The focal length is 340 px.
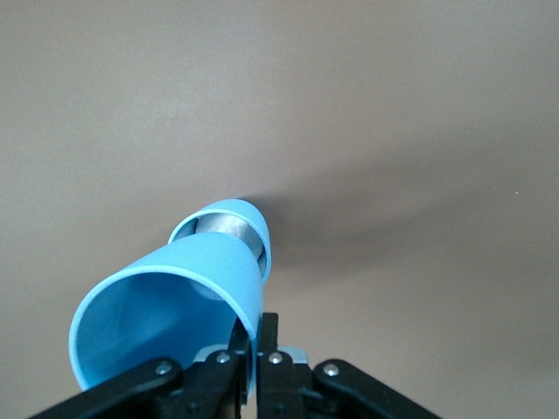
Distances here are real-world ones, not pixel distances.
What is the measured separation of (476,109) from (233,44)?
243 millimetres

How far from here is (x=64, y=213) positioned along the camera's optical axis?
0.354m

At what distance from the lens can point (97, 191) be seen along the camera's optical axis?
34.9cm

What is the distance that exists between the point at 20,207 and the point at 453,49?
1.525ft

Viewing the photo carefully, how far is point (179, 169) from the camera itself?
1.127ft

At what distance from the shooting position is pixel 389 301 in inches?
14.67

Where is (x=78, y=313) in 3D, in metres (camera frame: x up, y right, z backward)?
(-0.042, -0.082, -0.135)

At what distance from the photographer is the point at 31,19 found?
315mm

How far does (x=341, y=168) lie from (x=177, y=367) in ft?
0.876

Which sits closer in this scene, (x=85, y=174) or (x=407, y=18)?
(x=407, y=18)

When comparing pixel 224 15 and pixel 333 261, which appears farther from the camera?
pixel 333 261

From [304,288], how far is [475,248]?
188mm

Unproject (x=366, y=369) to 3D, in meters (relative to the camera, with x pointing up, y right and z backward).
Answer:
(-0.185, 0.099, -0.391)

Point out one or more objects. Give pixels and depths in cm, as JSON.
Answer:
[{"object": "light-blue cup", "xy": [166, 305], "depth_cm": 20.4}]

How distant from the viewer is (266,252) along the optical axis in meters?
0.276

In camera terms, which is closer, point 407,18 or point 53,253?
point 407,18

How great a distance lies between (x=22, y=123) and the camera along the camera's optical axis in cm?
33.5

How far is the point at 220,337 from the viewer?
21.0 cm
